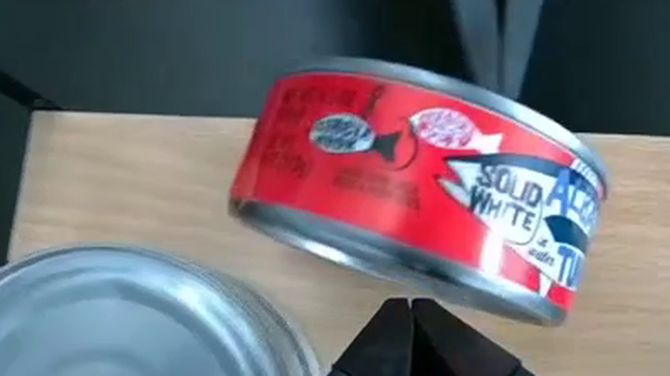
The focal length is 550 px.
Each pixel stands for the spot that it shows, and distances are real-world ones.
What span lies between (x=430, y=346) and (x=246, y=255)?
10.1 cm

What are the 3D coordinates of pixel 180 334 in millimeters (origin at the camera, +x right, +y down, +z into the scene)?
(-30, 29, 107)

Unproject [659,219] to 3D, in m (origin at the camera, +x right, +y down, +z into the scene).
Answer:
(0.101, 0.010, 0.165)

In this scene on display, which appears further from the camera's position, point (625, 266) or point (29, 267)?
point (625, 266)

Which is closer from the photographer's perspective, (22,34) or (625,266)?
(625,266)

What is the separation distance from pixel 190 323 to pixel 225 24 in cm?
17.2

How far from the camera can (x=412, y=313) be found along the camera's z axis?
9.5 cm

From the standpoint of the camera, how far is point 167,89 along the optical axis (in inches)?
9.40

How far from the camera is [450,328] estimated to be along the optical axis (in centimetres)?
8.6

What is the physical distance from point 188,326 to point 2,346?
3.8 cm

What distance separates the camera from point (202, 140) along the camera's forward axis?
184 mm

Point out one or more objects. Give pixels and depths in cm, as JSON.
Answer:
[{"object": "silver-lidded tin", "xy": [69, 370], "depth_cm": 10.7}]

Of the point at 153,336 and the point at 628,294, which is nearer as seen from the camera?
the point at 153,336

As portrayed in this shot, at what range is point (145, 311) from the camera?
0.11 meters

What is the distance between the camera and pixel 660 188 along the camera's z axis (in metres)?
0.17

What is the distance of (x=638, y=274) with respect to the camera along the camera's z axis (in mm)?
161

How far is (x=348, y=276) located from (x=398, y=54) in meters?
0.11

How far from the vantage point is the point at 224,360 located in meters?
0.10
